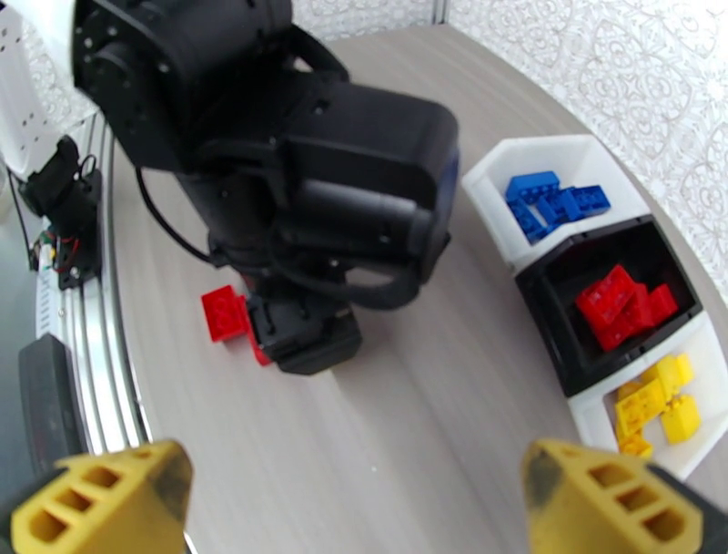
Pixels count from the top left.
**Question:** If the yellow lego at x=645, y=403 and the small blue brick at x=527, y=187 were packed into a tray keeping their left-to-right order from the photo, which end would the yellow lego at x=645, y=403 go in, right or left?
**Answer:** Right

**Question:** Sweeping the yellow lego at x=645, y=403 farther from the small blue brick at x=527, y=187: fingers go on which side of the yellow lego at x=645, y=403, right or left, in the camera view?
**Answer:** Left

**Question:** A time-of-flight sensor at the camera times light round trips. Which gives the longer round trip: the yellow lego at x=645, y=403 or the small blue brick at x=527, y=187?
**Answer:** The small blue brick

